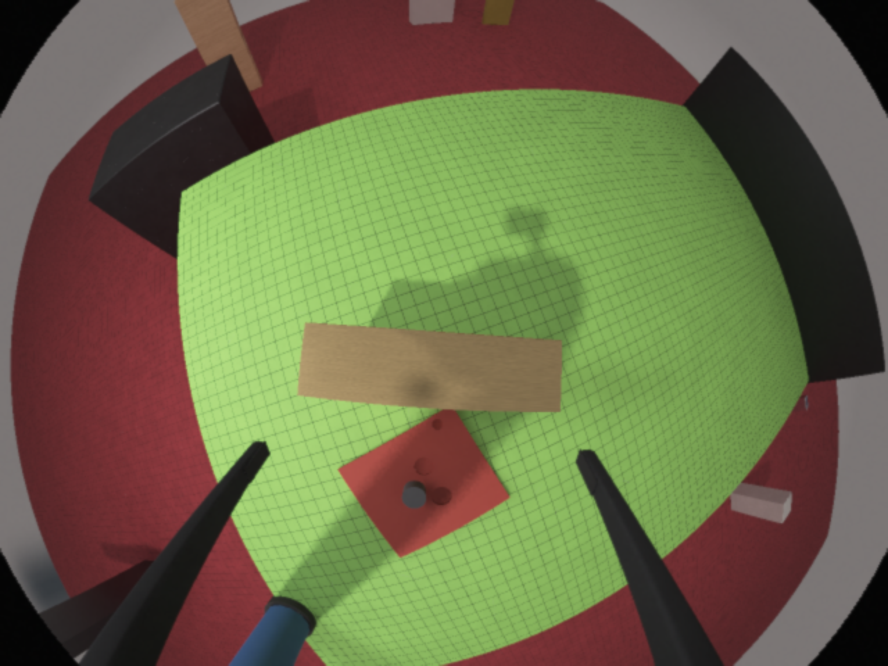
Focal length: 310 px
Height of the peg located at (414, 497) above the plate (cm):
2.8
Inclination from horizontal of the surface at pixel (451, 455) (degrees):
0
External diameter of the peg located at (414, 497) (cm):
3.0
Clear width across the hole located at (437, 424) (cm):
1.4
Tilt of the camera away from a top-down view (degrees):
11
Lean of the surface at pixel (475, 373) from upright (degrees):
90
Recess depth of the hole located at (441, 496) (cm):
0.5
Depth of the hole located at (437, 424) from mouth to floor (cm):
0.6
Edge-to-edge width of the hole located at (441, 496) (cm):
2.7
